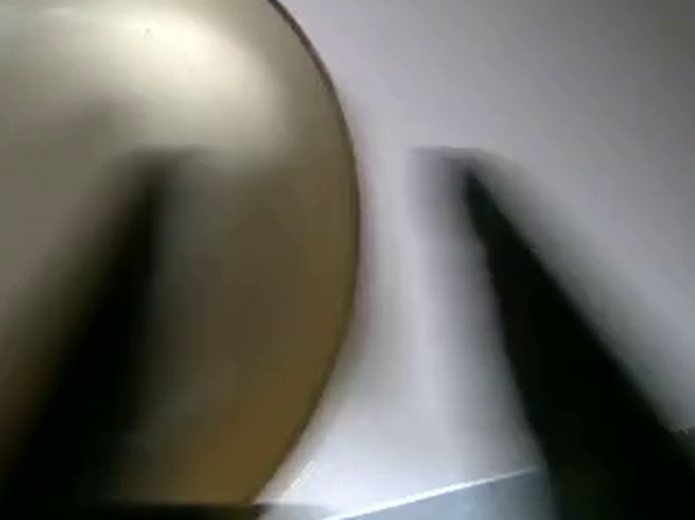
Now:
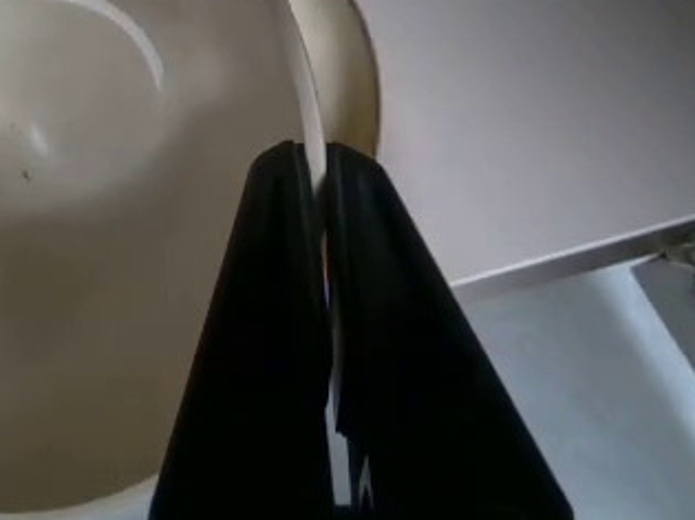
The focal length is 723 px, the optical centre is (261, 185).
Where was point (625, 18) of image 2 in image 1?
[664, 136]
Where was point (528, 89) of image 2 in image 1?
[542, 216]
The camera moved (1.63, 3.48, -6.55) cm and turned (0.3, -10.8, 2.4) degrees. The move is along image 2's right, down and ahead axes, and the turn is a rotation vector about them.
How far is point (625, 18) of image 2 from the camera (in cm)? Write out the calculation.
Match in image 1: (664, 136)
Lens distortion: small
Corrected for the turn = (664, 136) rotated by (-0.3, 10.8, -2.4) degrees = (863, 111)
Disparity in x = 863 - 625 = 238 px
Pixels from centre = 863 - 261 = 602 px
Depth = (focal length · move right - pixels from centre · move ahead) / disparity = (723 · 1.63 - 602 · (-6.55)) / 238 = (1178.49 - (-3943.1)) / 238 = 5121.59 / 238 = 21.5 cm
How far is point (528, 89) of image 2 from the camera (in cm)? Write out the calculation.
Match in image 1: (542, 216)
Lens distortion: small
Corrected for the turn = (542, 216) rotated by (-0.3, 10.8, -2.4) degrees = (715, 207)
Disparity in x = 715 - 528 = 187 px
Pixels from centre = 715 - 261 = 454 px
Depth = (focal length · move right - pixels from centre · move ahead) / disparity = (723 · 1.63 - 454 · (-6.55)) / 187 = (1178.49 - (-2973.7)) / 187 = 4152.19 / 187 = 22.2 cm
